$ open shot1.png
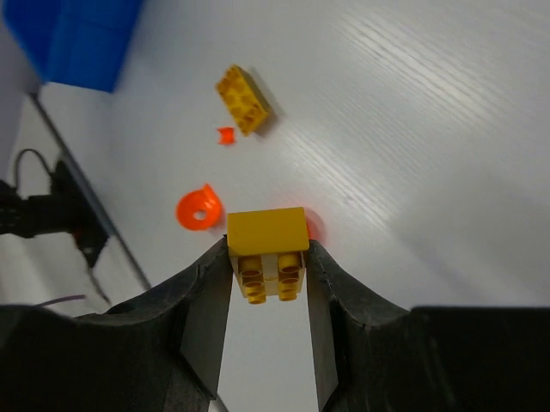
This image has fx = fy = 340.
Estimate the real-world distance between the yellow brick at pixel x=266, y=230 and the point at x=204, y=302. 4.6 cm
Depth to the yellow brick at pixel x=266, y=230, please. 13.2 cm
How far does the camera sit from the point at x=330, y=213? 28.4 cm
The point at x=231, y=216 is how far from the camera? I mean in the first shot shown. 13.5 cm
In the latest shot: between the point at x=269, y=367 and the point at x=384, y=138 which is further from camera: the point at x=269, y=367
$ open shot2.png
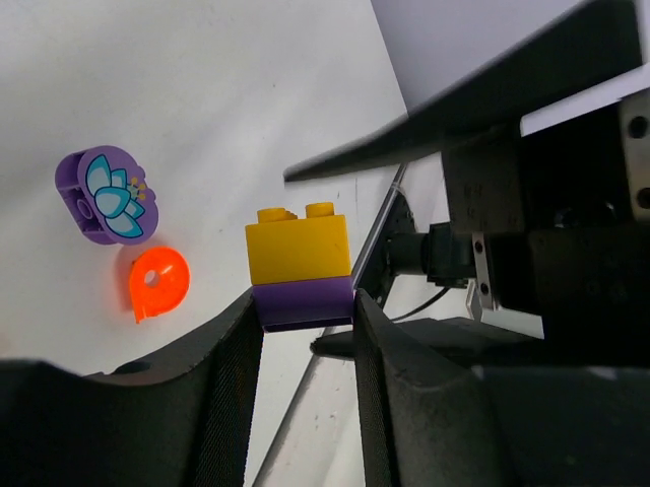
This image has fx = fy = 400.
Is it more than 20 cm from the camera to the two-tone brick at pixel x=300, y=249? no
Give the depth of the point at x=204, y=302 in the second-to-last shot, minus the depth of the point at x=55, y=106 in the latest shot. -14.7 cm
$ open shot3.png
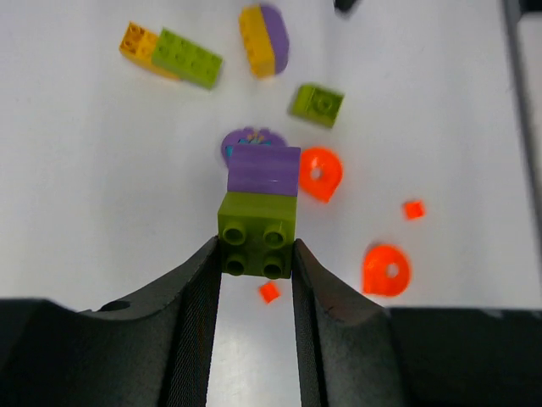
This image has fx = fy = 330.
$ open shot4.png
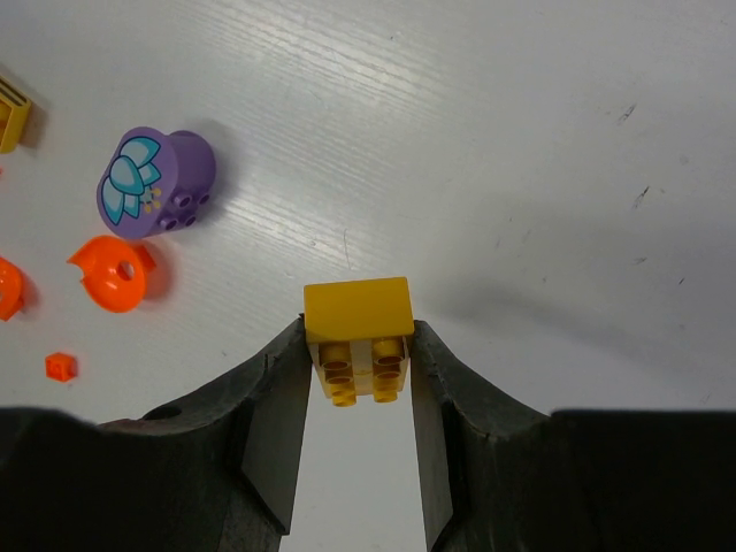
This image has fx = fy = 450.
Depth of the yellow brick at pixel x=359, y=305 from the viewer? 13.3 cm
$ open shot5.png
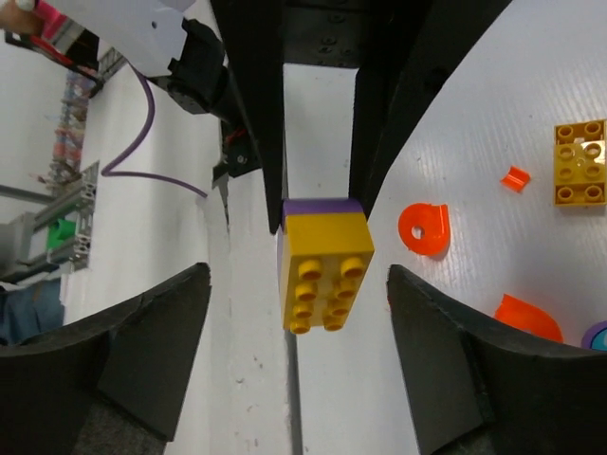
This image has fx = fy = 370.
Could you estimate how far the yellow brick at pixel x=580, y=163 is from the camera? 26.5 cm
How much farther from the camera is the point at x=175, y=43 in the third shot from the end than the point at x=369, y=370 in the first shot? 27.0 cm
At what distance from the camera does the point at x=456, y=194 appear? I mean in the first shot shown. 22.6 cm
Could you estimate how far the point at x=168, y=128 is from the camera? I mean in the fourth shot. 25.3 cm
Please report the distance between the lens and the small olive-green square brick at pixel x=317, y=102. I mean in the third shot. 33.1 cm
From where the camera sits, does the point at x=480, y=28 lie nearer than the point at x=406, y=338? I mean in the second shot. no
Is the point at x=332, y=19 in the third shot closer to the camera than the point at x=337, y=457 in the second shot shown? yes
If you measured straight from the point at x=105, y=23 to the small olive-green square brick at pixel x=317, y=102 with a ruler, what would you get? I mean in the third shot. 24.9 cm
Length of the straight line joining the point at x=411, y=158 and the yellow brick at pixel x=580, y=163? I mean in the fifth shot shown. 14.2 cm
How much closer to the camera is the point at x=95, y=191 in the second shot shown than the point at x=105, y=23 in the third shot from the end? 13.0 cm
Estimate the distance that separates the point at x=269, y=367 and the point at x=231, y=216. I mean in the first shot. 25.7 cm
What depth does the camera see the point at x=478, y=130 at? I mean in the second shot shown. 12.1 cm
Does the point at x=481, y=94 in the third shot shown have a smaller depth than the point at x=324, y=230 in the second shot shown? no
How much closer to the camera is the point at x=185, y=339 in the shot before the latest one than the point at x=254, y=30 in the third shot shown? 4.4 cm
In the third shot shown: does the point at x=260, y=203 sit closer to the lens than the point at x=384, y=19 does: yes
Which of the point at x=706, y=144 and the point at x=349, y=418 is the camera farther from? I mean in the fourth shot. the point at x=349, y=418
